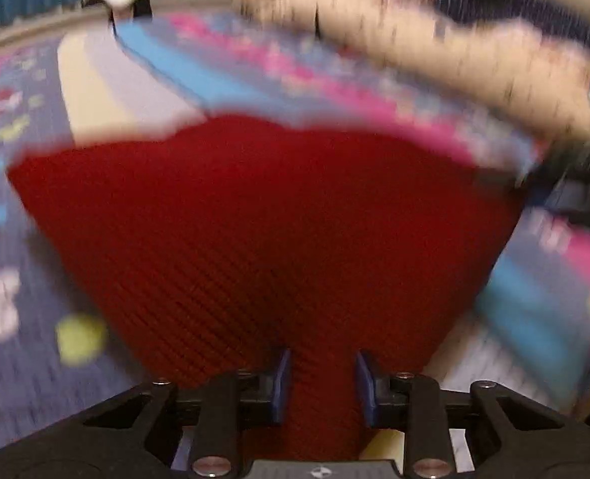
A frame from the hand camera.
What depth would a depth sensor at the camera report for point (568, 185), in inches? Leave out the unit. 7.2
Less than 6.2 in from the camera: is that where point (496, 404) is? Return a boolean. true
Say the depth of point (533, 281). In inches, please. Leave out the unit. 12.7
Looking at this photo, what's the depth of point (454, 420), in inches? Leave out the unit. 3.3
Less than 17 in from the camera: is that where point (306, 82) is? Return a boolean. false
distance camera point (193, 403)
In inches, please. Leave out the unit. 3.4
